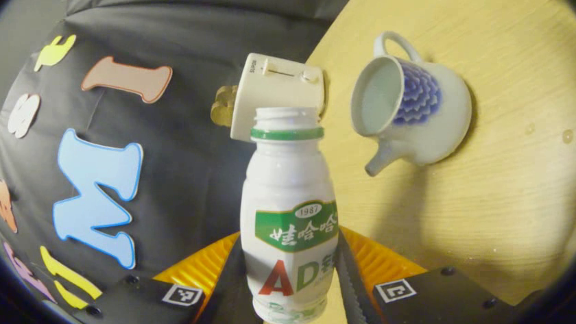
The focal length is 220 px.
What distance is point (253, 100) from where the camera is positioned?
357 mm

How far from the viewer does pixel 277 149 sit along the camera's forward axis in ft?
0.343

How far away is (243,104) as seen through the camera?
366mm

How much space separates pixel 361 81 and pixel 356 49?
0.835ft

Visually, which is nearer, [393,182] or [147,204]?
[393,182]

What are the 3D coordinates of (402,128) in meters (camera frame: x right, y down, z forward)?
(0.080, -0.025, 0.139)

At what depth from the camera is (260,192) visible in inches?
4.18

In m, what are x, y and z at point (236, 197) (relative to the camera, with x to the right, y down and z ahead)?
(-0.128, 0.103, 0.537)

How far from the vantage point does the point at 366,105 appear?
0.601 feet

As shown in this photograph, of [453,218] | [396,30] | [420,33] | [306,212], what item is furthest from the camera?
[396,30]

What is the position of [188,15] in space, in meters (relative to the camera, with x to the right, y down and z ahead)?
(-0.349, -0.563, 0.543)

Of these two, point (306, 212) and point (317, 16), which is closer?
point (306, 212)

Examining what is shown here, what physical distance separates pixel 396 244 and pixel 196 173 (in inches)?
18.36

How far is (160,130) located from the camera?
50.1cm

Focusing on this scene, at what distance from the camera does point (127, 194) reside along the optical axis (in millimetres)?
431

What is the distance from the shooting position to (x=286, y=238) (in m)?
0.103

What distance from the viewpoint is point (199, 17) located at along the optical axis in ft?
1.823

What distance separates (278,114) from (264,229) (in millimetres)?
64

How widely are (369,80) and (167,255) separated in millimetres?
571

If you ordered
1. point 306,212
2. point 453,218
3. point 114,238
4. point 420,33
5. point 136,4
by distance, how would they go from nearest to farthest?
point 306,212 → point 453,218 → point 420,33 → point 114,238 → point 136,4

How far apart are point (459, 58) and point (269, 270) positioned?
0.840ft

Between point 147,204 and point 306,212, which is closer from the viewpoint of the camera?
point 306,212

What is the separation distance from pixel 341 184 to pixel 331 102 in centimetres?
19.9
